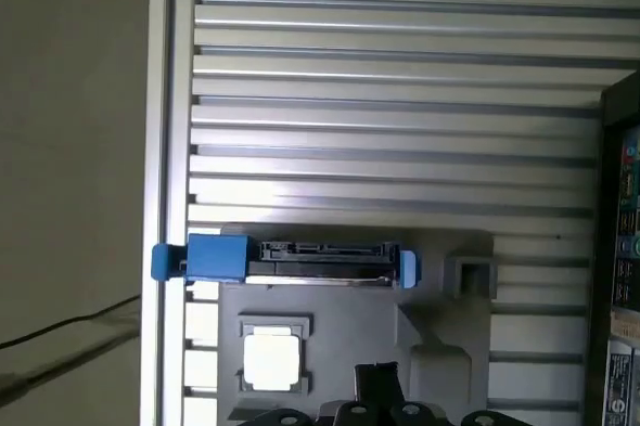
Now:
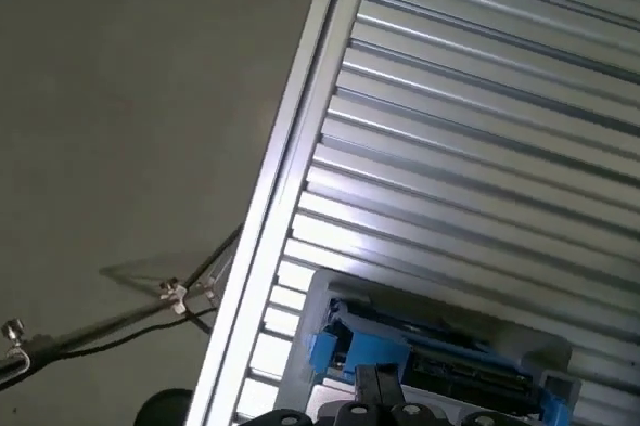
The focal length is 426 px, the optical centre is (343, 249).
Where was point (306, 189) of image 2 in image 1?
[194, 152]
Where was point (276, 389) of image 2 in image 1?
[219, 355]
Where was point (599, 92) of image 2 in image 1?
out of view
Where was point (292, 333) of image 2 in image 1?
[220, 296]
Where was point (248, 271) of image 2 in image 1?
hidden
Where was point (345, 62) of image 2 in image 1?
[198, 20]
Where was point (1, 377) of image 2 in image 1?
out of view
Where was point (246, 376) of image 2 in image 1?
[189, 350]
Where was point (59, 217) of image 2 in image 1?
[33, 275]
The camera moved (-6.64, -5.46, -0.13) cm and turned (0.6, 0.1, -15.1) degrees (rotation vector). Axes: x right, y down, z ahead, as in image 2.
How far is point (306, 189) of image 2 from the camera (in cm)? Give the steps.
Same point in image 1: (194, 152)
Lens distortion: small
Corrected for the turn = (194, 152) rotated by (-0.6, -0.1, 15.1) degrees = (223, 121)
Shift in x = 223 - 306 = -83 px
Pixels from centre = 223 - 343 = -120 px
Depth = (focal length * move right - pixels from centre * move ahead) / shift = (426 * (-6.64) - (-120) * (-0.13)) / (-83) = (-2828.64 - 15.6) / (-83) = -2844.24 / (-83) = 34.3 cm
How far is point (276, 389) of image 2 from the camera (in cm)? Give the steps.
Same point in image 1: (219, 355)
Lens distortion: small
Corrected for the turn = (219, 355) rotated by (-0.6, -0.1, 15.1) degrees = (194, 324)
Shift in x = 194 - 276 = -82 px
Pixels from centre = 194 - 343 = -149 px
Depth = (focal length * move right - pixels from centre * move ahead) / shift = (426 * (-6.64) - (-149) * (-0.13)) / (-82) = (-2828.64 - 19.37) / (-82) = -2848.01 / (-82) = 34.7 cm
